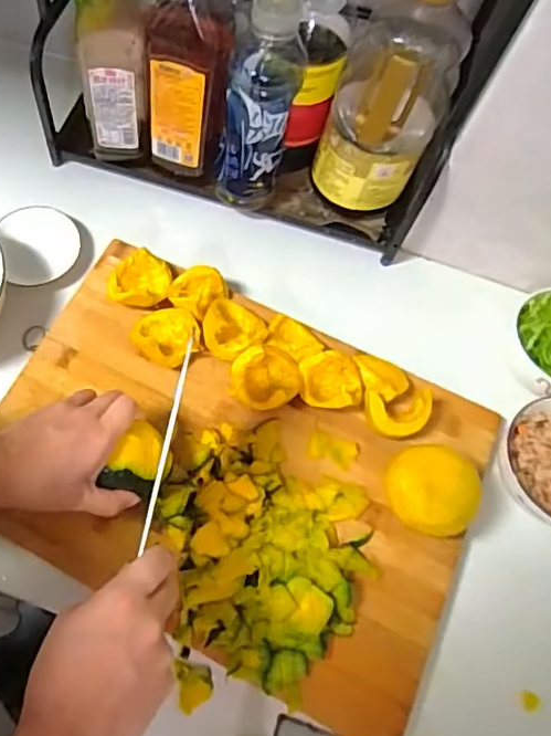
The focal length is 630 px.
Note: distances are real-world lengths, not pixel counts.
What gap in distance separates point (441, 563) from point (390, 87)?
401 mm

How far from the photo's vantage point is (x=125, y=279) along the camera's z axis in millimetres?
603

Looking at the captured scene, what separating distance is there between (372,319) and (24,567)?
42.6cm

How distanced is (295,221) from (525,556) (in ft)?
1.270

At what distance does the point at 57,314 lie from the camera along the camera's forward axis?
0.603 m

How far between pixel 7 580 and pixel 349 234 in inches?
18.70

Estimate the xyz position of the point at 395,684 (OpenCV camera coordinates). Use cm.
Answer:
(8.3, 23.8, 52.3)

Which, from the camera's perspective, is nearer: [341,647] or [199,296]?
[341,647]

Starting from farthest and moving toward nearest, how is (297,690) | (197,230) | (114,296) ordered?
(197,230) → (114,296) → (297,690)

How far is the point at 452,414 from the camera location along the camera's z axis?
61.9 centimetres

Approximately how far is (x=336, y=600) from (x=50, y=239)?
442mm

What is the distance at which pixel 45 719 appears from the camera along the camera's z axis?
327mm

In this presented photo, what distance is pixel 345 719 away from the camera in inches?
20.37

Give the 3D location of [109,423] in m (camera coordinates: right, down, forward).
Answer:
(-0.130, 0.040, 0.462)

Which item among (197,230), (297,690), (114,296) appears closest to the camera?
(297,690)

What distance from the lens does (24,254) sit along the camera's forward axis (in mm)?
620

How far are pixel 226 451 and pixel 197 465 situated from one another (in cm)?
2.9

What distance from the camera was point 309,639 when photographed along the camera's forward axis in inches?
20.10

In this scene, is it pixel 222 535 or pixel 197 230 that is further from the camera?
pixel 197 230

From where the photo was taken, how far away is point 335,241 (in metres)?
0.696

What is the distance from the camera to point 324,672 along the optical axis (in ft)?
1.726

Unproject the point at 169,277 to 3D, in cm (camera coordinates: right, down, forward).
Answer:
(-11.1, -9.1, 60.6)

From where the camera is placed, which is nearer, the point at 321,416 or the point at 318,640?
the point at 318,640
